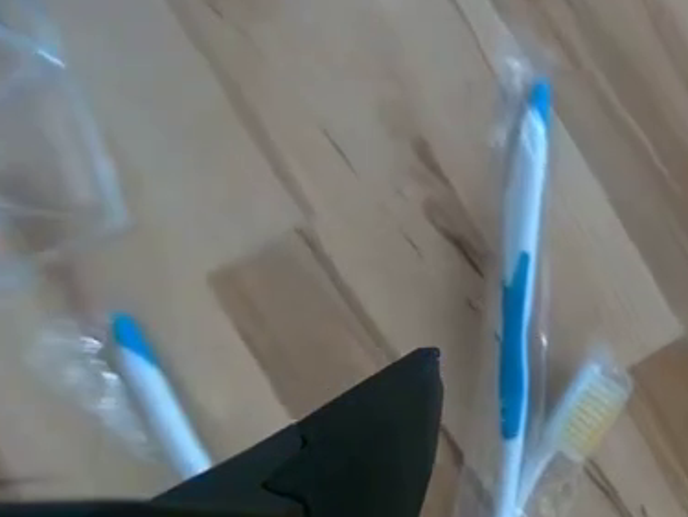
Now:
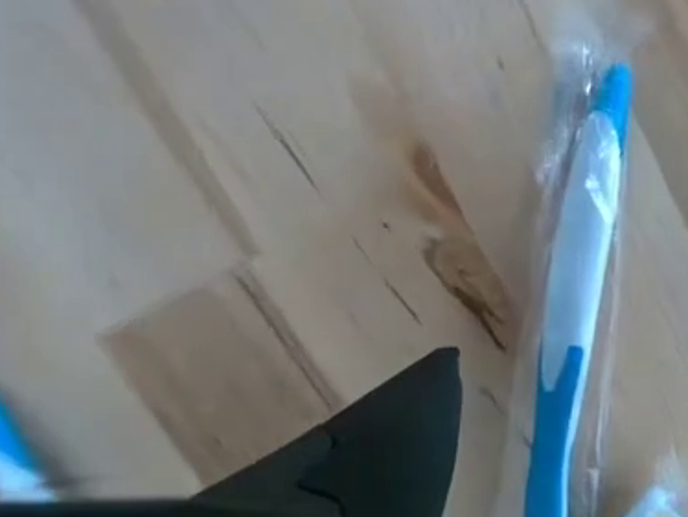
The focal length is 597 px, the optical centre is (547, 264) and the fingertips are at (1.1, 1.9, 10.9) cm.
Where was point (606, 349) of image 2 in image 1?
[545, 261]
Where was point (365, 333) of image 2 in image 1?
[387, 269]
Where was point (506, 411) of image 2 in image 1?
[483, 316]
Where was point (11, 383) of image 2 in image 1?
[146, 317]
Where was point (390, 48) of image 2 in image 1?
[399, 79]
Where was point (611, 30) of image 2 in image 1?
[533, 59]
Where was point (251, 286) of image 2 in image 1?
[308, 237]
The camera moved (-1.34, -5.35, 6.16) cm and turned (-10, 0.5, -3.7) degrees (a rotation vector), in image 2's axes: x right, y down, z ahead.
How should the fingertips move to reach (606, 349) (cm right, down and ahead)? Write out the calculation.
Same point in image 1: (545, 261)
Lens distortion: small
With the camera's turn undone = (545, 261) rotated by (10, -0.5, 3.7) degrees = (543, 155)
Shift in y = 155 - 349 = -194 px
Pixels from centre = 155 - 264 = -109 px
Depth = (focal length * move down - pixels from centre * move ahead) / shift = (597 * (-5.35) - (-109) * 6.16) / (-194) = (-3193.95 - (-671.44)) / (-194) = -2522.51 / (-194) = 13.0 cm
Right of the camera = (x - centre x) * depth / focal length = (606 - 547) * 13.0 / 597 = 1.3 cm
Down from the camera = (y - centre y) * depth / focal length = (349 - 264) * 13.0 / 597 = 1.9 cm
From the fingertips = (right, down, depth) - fingertips = (1.3, 1.9, 13.0) - (1.1, 1.9, 10.9) = (0.2, 0.0, 2.1) cm
Between the fingers? no
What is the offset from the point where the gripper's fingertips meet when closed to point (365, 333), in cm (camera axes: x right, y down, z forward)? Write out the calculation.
Same point in image 1: (387, 269)
Lens distortion: small
With the camera's turn undone = (387, 269) rotated by (10, -0.5, 3.7) degrees = (382, 153)
Shift in y = 153 - 333 = -180 px
Pixels from centre = 153 - 264 = -111 px
Depth = (focal length * move down - pixels from centre * move ahead) / shift = (597 * (-5.35) - (-111) * 6.16) / (-180) = (-3193.95 - (-683.76)) / (-180) = -2510.19 / (-180) = 13.9 cm
Right of the camera = (x - centre x) * depth / focal length = (365 - 547) * 13.9 / 597 = -4.2 cm
Down from the camera = (y - centre y) * depth / focal length = (333 - 264) * 13.9 / 597 = 1.6 cm
From the fingertips = (right, down, depth) - fingertips = (-4.2, 1.6, 13.9) - (1.1, 1.9, 10.9) = (-5.3, -0.3, 3.0) cm
Between the fingers? no
